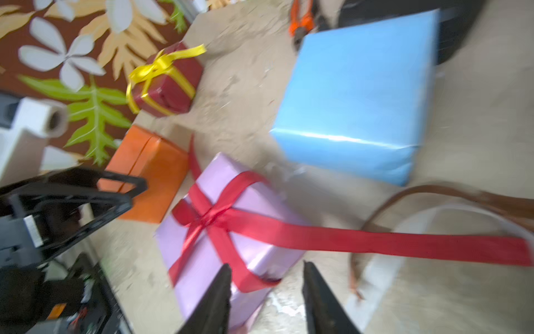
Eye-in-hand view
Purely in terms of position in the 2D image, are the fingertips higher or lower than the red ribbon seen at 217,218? The fingertips are lower in the 2D image.
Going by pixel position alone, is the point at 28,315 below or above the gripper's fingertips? The point at 28,315 appears below the gripper's fingertips in the 2D image.
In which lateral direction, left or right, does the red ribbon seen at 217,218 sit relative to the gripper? From what I can see, left.
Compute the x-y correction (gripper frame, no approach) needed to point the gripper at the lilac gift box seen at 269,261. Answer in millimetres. It's 3 millimetres right and 58 millimetres down.
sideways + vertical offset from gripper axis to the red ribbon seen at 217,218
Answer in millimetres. The gripper should go 51 millimetres left and 43 millimetres down.
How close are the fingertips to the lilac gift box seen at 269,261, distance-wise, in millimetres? Approximately 78 millimetres.
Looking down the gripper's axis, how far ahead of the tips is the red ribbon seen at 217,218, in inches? About 3.4 inches.
